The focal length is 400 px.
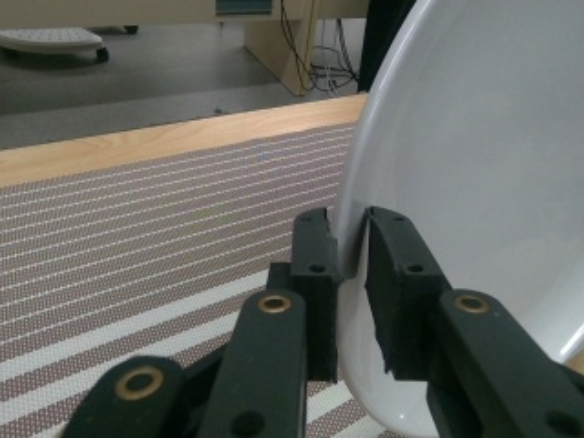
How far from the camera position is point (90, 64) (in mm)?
1708

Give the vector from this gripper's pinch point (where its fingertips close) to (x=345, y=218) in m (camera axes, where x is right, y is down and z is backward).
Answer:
(-0.002, -0.007, 0.015)

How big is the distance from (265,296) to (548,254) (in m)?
0.18

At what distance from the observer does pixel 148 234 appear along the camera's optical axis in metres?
0.29

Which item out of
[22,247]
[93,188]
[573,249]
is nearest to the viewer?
[573,249]

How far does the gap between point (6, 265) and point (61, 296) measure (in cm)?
4.6

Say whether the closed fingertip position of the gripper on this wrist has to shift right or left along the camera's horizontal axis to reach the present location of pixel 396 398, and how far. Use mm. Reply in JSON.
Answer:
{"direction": "right", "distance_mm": 19}

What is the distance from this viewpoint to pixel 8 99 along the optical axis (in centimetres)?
144.7

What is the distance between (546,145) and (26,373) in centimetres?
27.6

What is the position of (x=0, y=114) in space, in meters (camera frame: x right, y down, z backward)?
(-0.995, -0.360, -1.383)

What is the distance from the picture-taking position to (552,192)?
177mm

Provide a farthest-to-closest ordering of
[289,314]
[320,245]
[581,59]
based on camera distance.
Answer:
[581,59] → [320,245] → [289,314]

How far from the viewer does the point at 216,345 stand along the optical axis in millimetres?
232

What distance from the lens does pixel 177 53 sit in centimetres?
190.6

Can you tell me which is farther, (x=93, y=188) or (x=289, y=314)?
(x=93, y=188)

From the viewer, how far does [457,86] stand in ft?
0.39

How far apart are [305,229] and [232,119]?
0.34 meters

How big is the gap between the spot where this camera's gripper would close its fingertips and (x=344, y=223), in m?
0.02

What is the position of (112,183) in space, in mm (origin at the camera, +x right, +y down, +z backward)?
(-144, -29, -322)

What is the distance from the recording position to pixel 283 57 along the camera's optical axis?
1.74 meters

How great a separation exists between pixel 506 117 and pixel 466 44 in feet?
0.16

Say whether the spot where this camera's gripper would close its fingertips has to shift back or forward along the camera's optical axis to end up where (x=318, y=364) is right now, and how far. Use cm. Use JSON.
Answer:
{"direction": "back", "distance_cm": 3.1}

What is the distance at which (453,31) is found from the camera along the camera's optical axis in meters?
0.10

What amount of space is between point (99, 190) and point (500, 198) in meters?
0.28

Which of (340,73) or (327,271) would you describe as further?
(340,73)

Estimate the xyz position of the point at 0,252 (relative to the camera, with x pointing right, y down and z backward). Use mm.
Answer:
(-188, 22, -262)

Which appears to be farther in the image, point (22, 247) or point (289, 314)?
point (22, 247)
